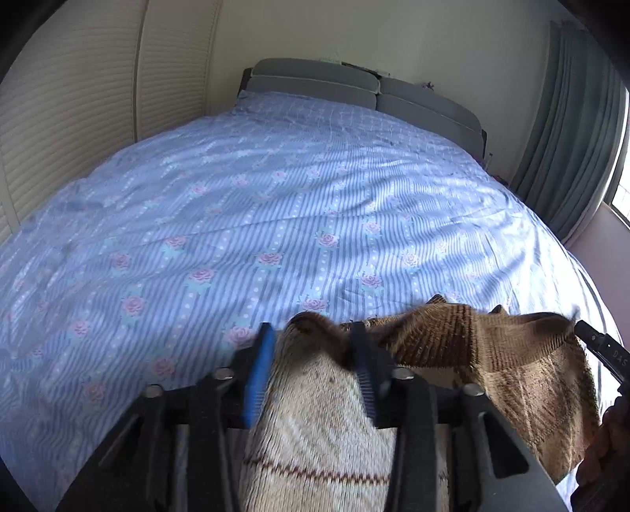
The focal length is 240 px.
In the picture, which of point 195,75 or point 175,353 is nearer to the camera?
point 175,353

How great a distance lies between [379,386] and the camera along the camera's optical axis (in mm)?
70

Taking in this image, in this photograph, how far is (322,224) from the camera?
0.940 ft

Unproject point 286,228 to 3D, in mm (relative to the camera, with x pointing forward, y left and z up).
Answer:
(271, 28, 44)

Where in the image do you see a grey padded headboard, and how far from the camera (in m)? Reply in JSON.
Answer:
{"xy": [354, 87], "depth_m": 1.288}

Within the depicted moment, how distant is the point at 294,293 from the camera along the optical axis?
207 mm

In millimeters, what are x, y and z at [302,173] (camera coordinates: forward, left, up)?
(403, 16, 165)

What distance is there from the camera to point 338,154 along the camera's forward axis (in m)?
0.53

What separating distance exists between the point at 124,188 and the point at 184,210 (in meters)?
0.17

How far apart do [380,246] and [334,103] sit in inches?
54.95

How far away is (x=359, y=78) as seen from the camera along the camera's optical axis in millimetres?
1279

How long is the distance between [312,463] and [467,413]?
9.0 centimetres

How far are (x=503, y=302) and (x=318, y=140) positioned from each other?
606mm

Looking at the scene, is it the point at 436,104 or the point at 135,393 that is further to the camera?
the point at 436,104

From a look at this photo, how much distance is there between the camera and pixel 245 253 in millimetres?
233

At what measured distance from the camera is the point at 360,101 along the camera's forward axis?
1.31m

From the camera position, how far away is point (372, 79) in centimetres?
128.6

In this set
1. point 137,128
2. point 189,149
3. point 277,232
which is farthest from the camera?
point 137,128
